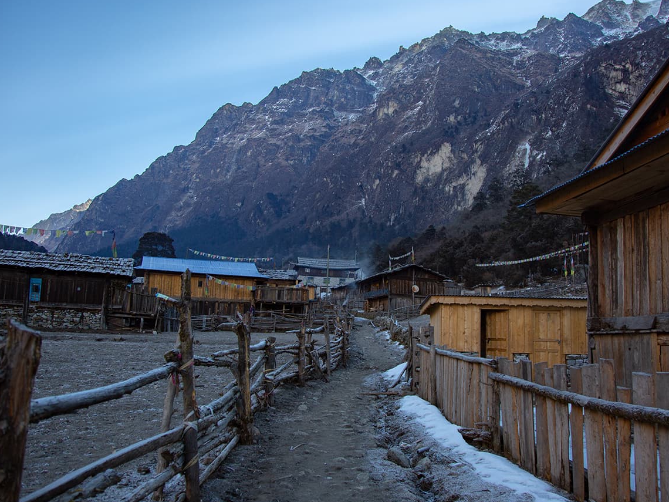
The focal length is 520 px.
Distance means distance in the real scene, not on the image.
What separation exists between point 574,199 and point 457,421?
4.37 metres

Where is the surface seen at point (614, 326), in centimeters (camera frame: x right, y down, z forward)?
(474, 128, 849)

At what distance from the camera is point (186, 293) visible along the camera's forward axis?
607 cm

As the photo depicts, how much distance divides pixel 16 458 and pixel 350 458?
523 cm

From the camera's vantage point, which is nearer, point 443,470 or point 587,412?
point 587,412

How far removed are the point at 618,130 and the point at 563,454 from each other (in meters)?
7.31

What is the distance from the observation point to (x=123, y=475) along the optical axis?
5625 millimetres

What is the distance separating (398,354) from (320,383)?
9.26 meters

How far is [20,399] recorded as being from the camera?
2768mm

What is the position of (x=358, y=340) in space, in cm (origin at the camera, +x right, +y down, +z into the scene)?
(147, 526, 3043)

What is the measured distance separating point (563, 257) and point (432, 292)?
16.1 meters

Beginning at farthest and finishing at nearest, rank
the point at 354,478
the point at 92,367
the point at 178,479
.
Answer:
1. the point at 92,367
2. the point at 354,478
3. the point at 178,479

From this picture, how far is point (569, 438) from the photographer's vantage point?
5.11 meters

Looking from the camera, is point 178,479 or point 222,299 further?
point 222,299

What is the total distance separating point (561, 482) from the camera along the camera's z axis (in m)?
4.94

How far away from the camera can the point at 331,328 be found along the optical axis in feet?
87.7

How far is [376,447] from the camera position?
26.2 feet

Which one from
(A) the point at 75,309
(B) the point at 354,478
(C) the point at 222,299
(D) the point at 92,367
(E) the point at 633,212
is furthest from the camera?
(C) the point at 222,299

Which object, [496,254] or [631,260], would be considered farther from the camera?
[496,254]

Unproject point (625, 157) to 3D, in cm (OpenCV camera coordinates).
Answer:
(413, -133, 708)

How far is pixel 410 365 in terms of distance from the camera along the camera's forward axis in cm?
1303

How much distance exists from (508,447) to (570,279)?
106 feet

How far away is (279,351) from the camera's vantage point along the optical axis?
12.0m
